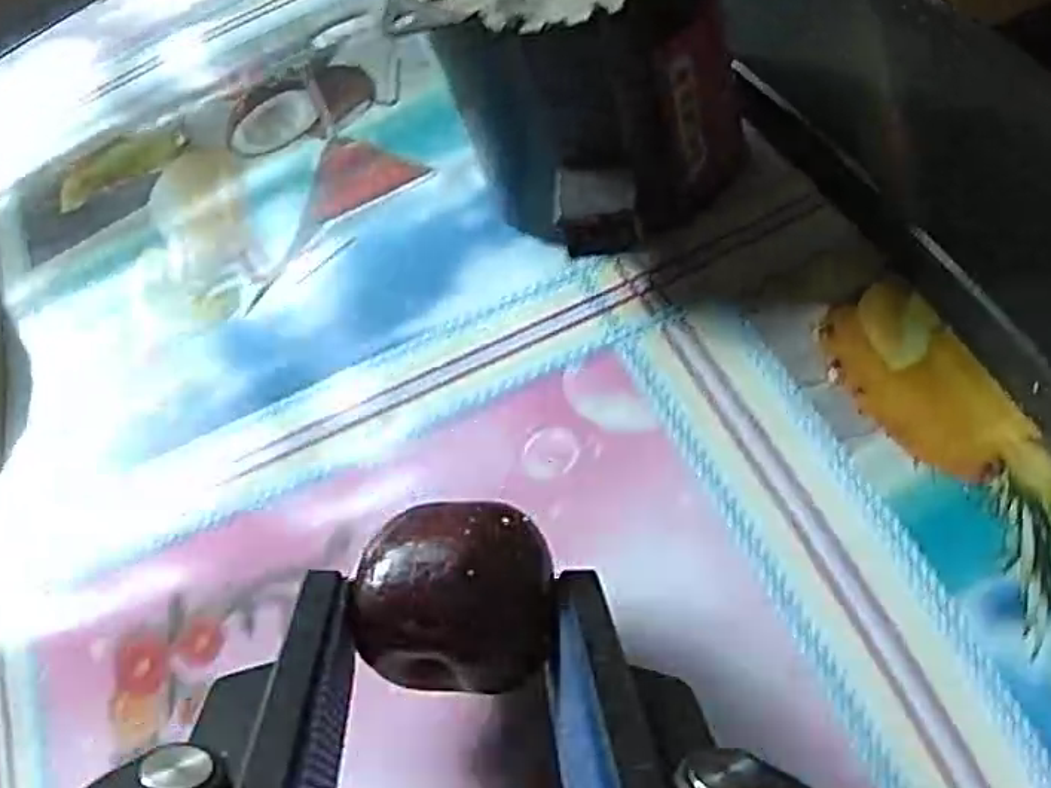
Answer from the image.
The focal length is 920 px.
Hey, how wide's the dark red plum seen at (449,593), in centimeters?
2.6 cm.

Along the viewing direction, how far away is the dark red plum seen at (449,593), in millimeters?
110 mm.

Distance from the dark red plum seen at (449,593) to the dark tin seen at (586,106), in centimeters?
8.6 cm.

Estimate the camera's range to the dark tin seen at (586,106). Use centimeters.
15.0 cm.

